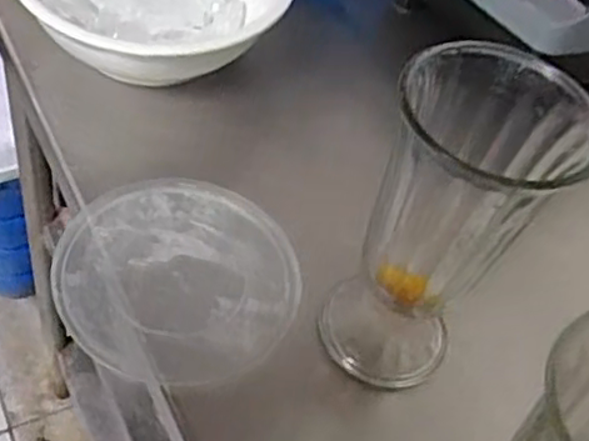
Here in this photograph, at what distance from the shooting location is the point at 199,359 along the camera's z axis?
44.1 centimetres

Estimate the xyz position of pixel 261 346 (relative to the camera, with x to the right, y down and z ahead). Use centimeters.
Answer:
(-1.9, 7.4, 45.3)

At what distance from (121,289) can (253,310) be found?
0.080 meters

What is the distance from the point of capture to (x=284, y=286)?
48.3cm

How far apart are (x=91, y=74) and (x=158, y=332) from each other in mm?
240

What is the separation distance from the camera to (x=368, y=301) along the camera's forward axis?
46.2 cm

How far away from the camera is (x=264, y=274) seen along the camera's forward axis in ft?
1.590

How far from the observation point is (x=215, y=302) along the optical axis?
18.31 inches

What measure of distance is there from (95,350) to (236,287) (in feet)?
0.307

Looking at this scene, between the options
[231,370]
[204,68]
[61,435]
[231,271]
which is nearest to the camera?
[231,370]

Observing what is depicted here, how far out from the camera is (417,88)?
0.361 metres

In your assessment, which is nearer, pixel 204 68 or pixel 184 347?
pixel 184 347

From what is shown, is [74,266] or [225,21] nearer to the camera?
[74,266]

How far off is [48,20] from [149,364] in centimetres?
25.3

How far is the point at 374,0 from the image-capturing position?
738 millimetres

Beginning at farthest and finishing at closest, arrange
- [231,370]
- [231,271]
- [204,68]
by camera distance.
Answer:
[204,68] > [231,271] > [231,370]

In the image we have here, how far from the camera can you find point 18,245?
45.23 inches

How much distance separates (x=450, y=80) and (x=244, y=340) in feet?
0.613

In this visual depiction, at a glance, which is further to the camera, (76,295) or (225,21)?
(225,21)

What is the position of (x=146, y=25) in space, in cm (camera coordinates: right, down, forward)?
(-11.3, -14.9, 58.6)

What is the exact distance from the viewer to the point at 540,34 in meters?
0.594

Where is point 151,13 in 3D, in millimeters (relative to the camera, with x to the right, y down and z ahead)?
(-109, -159, 586)

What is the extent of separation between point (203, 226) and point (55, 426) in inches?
37.77
